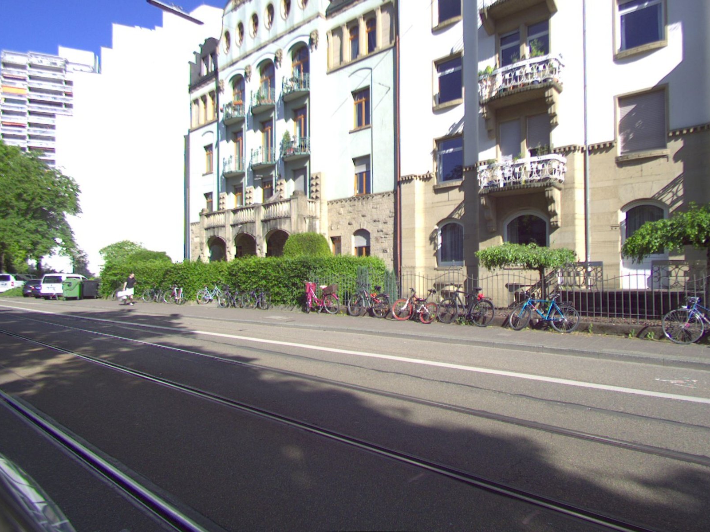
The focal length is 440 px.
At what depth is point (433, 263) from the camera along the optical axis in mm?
19748

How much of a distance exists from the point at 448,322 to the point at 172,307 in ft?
48.7

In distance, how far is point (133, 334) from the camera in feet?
38.8

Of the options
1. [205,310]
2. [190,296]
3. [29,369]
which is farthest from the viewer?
[190,296]

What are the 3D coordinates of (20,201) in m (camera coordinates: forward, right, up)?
(38.33, -27.91, 5.24)

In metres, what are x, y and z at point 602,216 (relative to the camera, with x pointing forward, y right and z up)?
(15.16, 8.68, 1.71)

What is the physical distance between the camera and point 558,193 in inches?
611

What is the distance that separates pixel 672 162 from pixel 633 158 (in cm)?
110

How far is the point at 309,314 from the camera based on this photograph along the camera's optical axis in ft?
51.9

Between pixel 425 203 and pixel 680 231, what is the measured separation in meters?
11.5

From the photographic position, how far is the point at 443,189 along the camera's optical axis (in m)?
19.4

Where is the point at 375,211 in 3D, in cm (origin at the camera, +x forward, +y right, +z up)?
(2190, 101, 262)

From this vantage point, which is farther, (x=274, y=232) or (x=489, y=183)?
(x=274, y=232)

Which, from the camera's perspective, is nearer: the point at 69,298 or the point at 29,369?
the point at 29,369

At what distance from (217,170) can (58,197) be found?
17514 millimetres

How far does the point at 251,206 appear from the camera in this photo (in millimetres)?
25417

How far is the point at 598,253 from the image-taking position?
15.2 metres

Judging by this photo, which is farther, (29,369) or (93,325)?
(93,325)

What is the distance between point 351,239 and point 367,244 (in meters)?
1.03

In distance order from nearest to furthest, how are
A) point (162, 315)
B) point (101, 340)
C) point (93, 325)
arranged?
point (101, 340) → point (93, 325) → point (162, 315)

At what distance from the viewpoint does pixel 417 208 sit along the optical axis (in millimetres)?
20157

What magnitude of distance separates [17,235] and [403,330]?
39.1m

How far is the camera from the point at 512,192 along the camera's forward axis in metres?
16.2
